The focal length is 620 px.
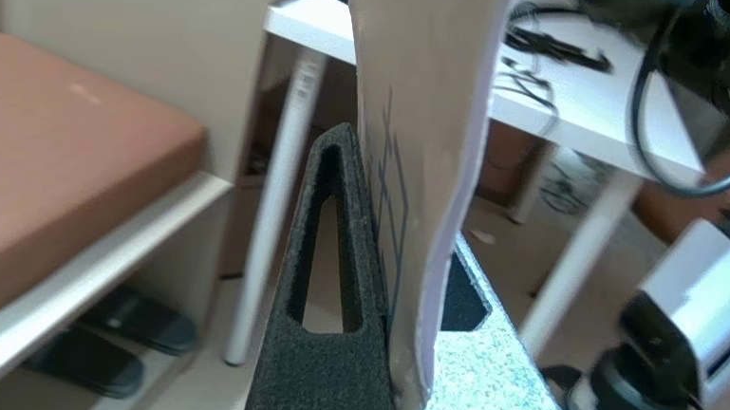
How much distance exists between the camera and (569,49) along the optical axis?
1.09m

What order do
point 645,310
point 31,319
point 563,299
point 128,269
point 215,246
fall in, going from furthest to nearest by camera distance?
point 215,246, point 563,299, point 128,269, point 31,319, point 645,310

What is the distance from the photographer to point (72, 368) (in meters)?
1.00

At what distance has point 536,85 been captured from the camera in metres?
0.89

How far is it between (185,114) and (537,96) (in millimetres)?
538

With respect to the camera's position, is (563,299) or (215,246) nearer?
(563,299)

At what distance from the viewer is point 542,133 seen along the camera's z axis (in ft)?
2.69

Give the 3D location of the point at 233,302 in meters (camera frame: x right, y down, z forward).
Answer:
(-0.301, 0.219, 1.394)

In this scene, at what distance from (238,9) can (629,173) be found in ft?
1.90

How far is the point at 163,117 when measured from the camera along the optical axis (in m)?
0.94

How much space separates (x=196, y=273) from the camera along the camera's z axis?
111.9 cm

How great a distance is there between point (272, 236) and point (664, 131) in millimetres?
624

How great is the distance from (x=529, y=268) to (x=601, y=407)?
4.322 ft

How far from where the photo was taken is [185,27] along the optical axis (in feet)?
2.99

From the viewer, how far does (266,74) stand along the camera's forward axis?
3.091 ft

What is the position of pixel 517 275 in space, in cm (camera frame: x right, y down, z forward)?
(43.0, 20.0, 183.5)

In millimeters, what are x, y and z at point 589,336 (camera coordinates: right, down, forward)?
(587, 346, 1722)

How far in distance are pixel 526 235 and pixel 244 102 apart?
1.33 meters

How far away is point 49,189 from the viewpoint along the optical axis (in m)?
0.70

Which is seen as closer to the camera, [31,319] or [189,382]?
[31,319]

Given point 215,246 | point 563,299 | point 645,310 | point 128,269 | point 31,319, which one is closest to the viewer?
point 645,310

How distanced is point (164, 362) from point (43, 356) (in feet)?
0.68
